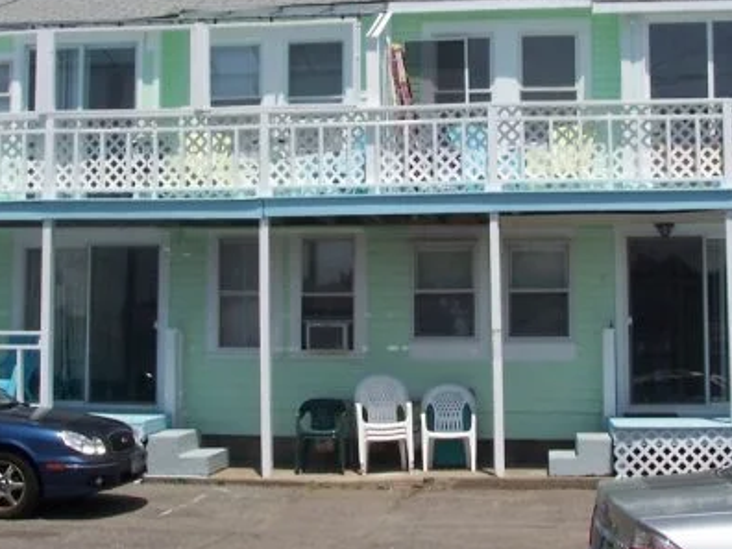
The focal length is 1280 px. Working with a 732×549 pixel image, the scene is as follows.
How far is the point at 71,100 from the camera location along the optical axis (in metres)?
16.9

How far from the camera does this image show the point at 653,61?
51.9ft

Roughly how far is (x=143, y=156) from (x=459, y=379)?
475 centimetres

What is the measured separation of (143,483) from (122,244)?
3.79 meters

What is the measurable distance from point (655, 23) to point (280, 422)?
22.7 ft

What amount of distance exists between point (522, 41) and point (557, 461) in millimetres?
5319

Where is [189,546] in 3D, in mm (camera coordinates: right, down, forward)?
(-1445, 2222, 10656)

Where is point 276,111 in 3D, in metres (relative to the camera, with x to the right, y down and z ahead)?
(-1.03, -1.88, 14.71)

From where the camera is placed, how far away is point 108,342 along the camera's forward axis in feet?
56.0

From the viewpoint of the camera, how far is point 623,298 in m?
15.8

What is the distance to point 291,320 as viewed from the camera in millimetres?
16415

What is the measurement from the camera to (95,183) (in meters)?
15.2

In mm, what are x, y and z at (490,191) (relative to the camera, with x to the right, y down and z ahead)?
(1396, -930, 14279)

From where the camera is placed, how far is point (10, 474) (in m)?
11.8

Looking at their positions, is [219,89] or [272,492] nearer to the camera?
[272,492]

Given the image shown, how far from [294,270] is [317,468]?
103 inches

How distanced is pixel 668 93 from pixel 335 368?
540cm

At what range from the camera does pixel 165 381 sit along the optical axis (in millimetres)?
16276

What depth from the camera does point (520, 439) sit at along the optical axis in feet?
52.4
